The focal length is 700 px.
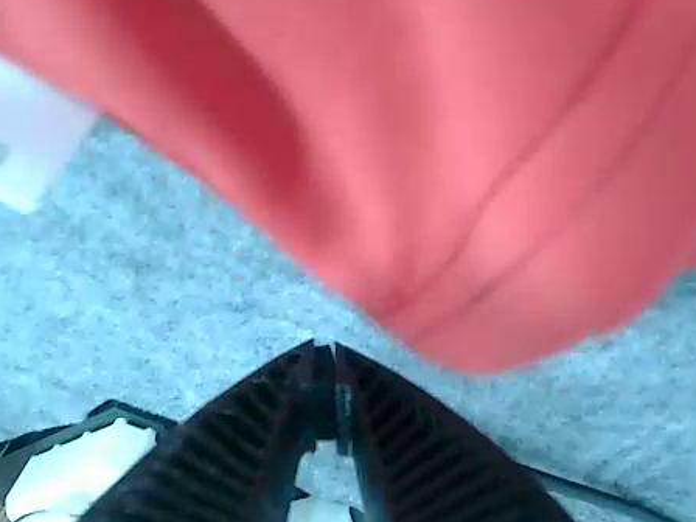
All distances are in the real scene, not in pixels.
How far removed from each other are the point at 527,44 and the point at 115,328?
0.369 ft

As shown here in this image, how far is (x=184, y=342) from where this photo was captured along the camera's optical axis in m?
0.16

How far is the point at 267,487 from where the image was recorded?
97 mm

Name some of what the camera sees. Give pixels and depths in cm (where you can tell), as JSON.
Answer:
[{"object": "red shirt", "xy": [440, 107], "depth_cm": 10.5}, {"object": "black cable", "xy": [633, 505]}]

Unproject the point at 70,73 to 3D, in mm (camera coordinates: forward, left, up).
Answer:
(114, 44, 29)

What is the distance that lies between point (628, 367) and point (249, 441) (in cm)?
7.5

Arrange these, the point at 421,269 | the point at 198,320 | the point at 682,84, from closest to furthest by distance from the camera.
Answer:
1. the point at 682,84
2. the point at 421,269
3. the point at 198,320

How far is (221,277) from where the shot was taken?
0.14 metres

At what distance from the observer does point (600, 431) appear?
149 millimetres

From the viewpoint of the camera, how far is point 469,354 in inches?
5.17

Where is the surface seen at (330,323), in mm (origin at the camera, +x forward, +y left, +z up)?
(145, 4, -13)

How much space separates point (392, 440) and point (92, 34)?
0.247ft

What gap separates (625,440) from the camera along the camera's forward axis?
15.0 cm

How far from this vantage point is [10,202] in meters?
0.14

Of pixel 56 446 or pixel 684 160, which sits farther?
pixel 56 446

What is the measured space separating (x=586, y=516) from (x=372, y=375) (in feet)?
0.28

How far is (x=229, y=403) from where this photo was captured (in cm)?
11.2

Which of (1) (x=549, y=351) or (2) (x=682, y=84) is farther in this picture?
(1) (x=549, y=351)
